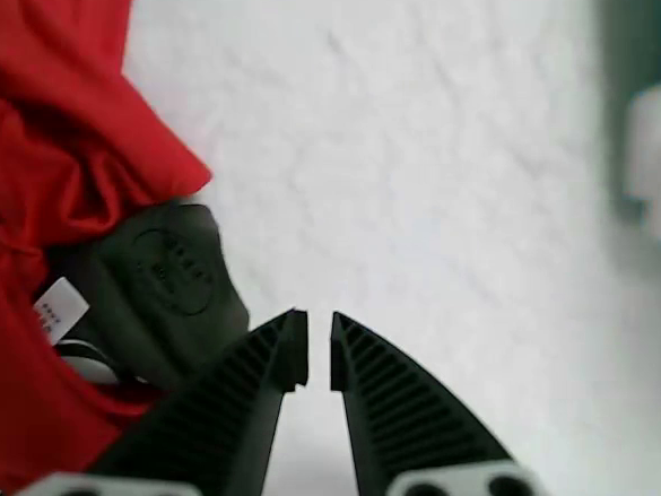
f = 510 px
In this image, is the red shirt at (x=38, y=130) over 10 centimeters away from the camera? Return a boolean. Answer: true
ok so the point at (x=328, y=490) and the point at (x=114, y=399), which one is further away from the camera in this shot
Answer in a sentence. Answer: Of the point at (x=328, y=490) and the point at (x=114, y=399), the more remote from the camera is the point at (x=328, y=490).
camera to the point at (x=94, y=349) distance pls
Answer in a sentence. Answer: The distance between the lens and the point at (x=94, y=349) is 17.3 centimeters.
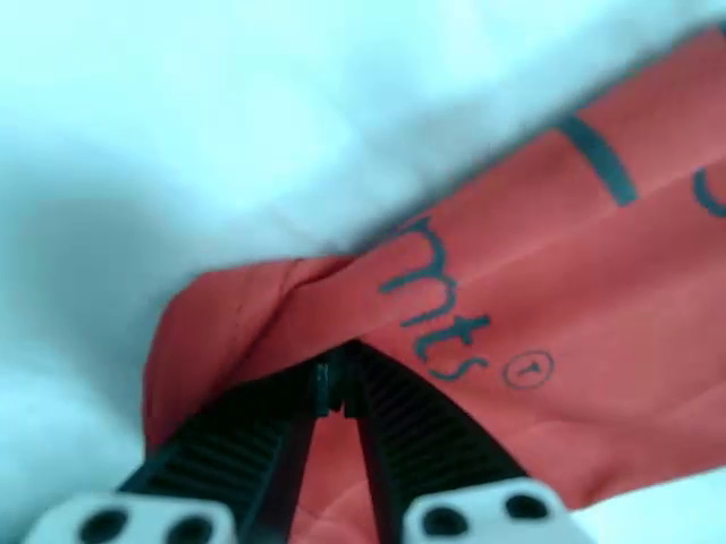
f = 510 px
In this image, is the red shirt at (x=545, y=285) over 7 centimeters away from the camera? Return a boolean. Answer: true
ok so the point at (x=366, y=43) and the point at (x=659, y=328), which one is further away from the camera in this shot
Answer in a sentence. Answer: Of the point at (x=366, y=43) and the point at (x=659, y=328), the more remote from the camera is the point at (x=659, y=328).
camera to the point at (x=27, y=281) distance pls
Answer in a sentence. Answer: The distance between the lens and the point at (x=27, y=281) is 11.1 centimeters.
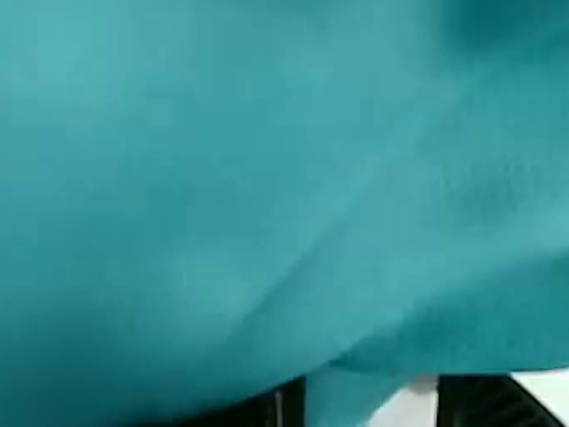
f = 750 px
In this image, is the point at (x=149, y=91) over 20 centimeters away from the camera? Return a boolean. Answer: false
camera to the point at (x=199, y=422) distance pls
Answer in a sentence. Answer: The distance between the lens and the point at (x=199, y=422) is 11.0 centimeters.
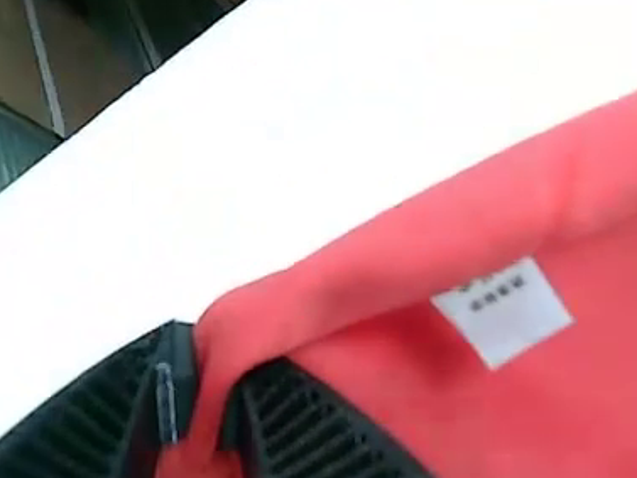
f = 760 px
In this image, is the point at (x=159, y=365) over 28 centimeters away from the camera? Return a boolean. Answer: false
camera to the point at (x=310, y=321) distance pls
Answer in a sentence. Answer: The distance between the lens and the point at (x=310, y=321) is 12.7 centimeters.
